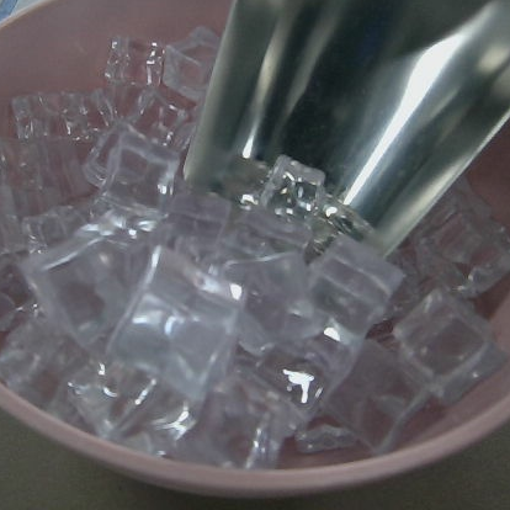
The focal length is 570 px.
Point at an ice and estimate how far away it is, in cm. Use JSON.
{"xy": [445, 340], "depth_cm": 16.7}
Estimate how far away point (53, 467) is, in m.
0.197
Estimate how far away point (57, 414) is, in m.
0.129
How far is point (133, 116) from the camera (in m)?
0.227
